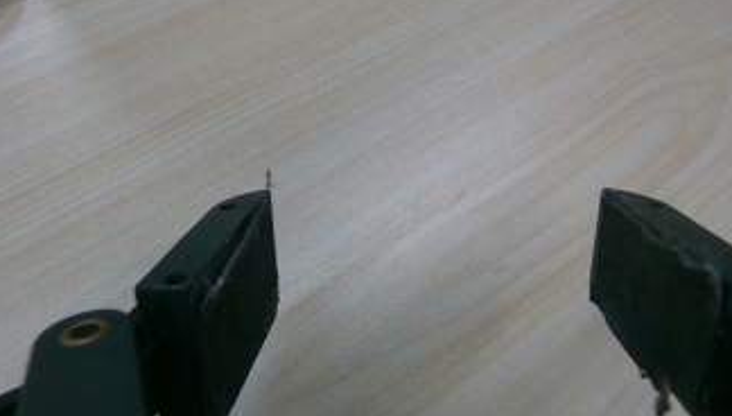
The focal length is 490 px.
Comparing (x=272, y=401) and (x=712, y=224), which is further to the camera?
(x=712, y=224)

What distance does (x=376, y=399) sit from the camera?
0.116m

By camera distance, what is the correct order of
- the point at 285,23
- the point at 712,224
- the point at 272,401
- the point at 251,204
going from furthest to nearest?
the point at 285,23
the point at 712,224
the point at 272,401
the point at 251,204

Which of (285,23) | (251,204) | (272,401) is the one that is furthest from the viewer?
(285,23)

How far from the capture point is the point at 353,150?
0.477ft

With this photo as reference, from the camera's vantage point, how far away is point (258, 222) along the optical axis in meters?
0.088

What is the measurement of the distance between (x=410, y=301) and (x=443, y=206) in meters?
0.029

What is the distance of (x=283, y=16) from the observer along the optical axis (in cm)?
16.8

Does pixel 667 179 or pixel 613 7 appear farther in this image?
pixel 613 7

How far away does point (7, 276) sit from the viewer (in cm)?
12.7

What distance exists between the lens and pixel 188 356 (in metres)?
0.067

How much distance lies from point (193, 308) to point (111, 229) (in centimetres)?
8.1

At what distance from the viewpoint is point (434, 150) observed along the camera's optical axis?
0.479 feet

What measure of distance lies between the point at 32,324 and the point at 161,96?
70mm

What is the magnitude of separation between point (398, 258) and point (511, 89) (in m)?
0.071

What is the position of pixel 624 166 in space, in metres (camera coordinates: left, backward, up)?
(-0.080, -0.146, 0.013)

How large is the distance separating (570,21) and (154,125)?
0.477ft

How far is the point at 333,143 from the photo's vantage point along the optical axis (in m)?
0.146

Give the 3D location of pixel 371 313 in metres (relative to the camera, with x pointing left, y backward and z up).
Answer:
(-0.002, -0.125, -0.026)

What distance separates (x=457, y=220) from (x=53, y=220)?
0.107m

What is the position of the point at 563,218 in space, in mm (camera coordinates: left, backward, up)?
(-57, -138, -3)

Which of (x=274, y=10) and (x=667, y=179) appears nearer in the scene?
(x=667, y=179)

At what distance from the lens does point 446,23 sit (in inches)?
6.65
